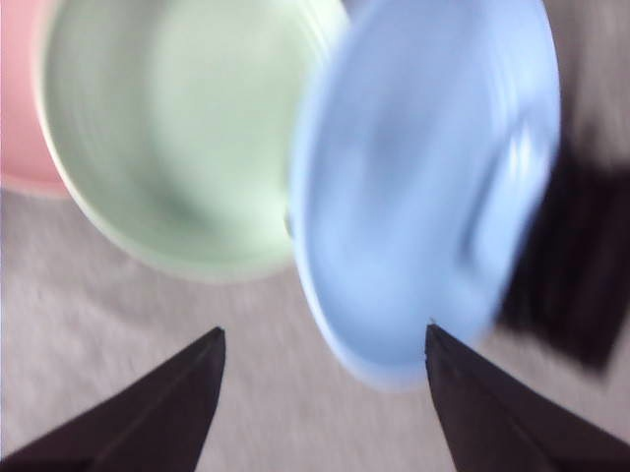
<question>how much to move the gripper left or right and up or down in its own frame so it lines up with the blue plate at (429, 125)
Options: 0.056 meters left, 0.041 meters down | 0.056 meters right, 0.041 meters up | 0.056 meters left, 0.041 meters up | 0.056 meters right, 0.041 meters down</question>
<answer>0.056 meters right, 0.041 meters up</answer>
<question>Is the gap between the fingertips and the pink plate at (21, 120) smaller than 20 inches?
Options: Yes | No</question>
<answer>Yes</answer>
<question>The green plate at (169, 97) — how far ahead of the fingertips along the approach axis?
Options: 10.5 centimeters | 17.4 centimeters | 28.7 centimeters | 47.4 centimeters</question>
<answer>17.4 centimeters</answer>
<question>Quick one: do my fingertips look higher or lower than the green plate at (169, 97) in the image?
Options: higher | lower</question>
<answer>lower</answer>
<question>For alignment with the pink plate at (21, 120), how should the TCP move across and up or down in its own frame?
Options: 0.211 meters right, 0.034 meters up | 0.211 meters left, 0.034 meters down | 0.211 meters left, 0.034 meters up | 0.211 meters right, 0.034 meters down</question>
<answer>0.211 meters left, 0.034 meters up</answer>
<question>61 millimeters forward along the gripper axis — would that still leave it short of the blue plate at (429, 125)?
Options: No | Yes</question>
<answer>Yes</answer>
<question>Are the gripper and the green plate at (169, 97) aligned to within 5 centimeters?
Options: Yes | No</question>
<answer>No</answer>
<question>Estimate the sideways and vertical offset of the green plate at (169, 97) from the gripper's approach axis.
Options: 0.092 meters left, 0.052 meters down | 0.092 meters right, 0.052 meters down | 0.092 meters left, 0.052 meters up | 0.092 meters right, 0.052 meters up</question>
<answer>0.092 meters left, 0.052 meters up</answer>
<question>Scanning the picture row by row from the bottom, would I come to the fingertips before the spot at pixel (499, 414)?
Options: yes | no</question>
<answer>no</answer>
